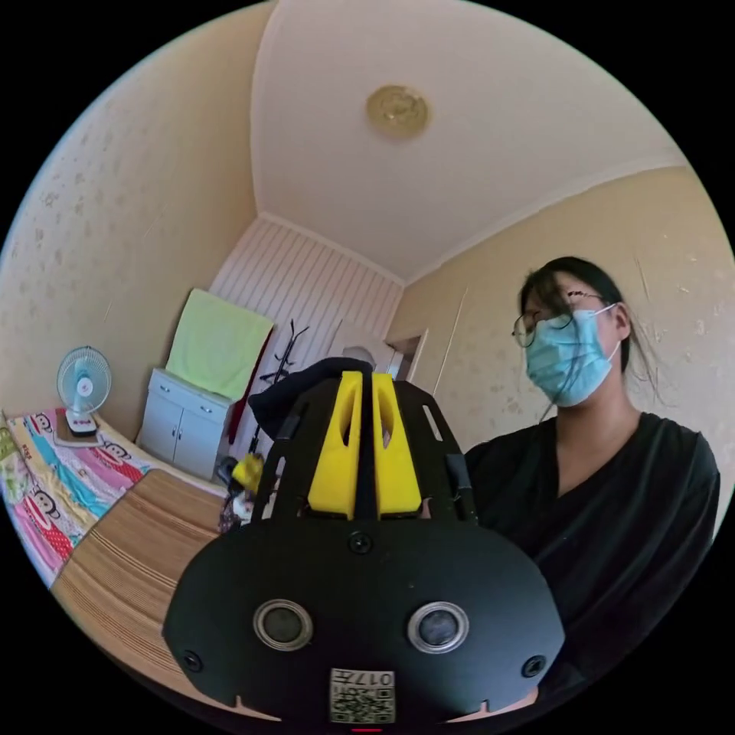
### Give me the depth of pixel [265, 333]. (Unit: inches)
70.2 inches

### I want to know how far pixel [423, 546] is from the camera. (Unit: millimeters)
44 millimeters

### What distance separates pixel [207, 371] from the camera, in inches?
61.6 inches

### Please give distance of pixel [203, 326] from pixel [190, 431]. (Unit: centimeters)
92.8 centimeters

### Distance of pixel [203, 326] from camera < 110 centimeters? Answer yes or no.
no

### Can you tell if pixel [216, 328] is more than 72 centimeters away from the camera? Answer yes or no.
yes

